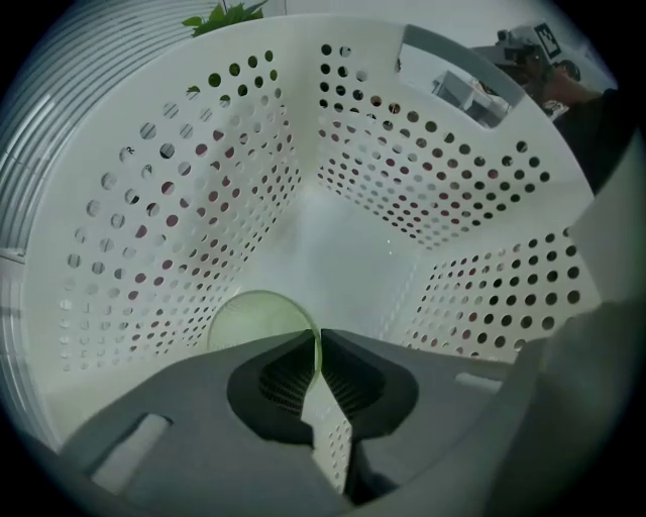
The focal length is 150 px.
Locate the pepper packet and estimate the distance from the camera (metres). I can't answer that: there isn't a pepper packet in the photo.
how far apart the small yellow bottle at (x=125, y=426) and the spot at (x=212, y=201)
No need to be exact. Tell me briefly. I can't spot any small yellow bottle.
What's the camera's distance to the white perforated basket at (x=202, y=201)? No need to be exact. Answer in a sentence. The camera is separated from the white perforated basket at (x=202, y=201) by 0.09 meters.
Quick check: how far is the spot at (x=226, y=251) from the spot at (x=382, y=283)? No need to be exact. Answer in a sentence. Measured point to point, the spot at (x=226, y=251) and the spot at (x=382, y=283) are 0.20 meters apart.
Compare the depth of the spot at (x=435, y=232) and the spot at (x=353, y=230); which is closer to the camera? Answer in a sentence. For the spot at (x=435, y=232) versus the spot at (x=353, y=230), closer to the camera is the spot at (x=435, y=232).
